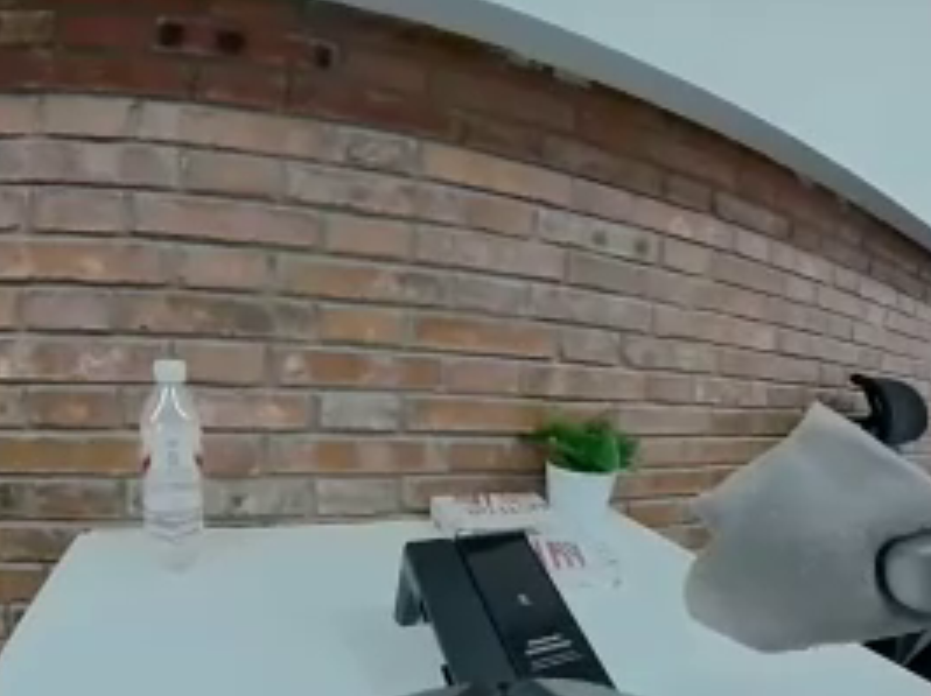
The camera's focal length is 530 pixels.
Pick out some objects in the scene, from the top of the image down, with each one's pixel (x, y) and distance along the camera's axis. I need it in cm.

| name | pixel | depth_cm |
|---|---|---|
| clear plastic bottle | [169, 428] | 49.0 |
| green potted plant | [586, 459] | 75.9 |

